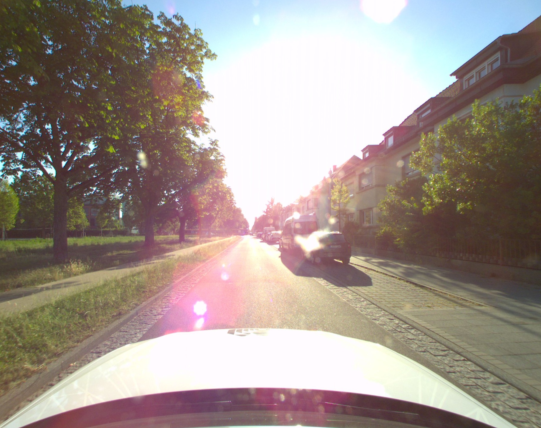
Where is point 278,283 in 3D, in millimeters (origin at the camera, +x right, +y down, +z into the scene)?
(204, 1983, 7498)

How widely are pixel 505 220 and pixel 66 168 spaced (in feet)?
50.9

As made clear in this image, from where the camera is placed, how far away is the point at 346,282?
25.3 ft

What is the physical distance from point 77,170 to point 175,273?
6317 millimetres

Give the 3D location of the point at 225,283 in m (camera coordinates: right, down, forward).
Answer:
(-1.36, 2.01, 7.47)

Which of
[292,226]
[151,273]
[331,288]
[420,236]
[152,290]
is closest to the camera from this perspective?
[152,290]

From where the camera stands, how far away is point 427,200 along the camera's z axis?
10.3 meters

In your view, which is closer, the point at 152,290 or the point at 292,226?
the point at 152,290

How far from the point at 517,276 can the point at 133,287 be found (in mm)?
10146

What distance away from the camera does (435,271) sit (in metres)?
9.04

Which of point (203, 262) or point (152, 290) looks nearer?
point (152, 290)

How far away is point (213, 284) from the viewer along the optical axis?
7237mm

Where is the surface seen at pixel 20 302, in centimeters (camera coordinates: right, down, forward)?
(-461, 161, 428)

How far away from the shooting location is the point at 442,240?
10.6 metres

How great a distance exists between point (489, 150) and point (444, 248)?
409 cm

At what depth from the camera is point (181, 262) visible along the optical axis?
36.4 ft

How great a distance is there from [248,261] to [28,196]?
43785mm

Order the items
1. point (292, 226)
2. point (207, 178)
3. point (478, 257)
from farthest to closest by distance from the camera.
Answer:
point (207, 178) > point (292, 226) > point (478, 257)

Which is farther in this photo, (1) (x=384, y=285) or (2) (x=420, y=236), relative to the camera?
(2) (x=420, y=236)

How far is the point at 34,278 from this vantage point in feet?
22.4

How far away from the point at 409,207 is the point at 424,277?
4384mm

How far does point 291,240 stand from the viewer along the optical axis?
1691cm

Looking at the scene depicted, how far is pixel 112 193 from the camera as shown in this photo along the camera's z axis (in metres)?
22.7
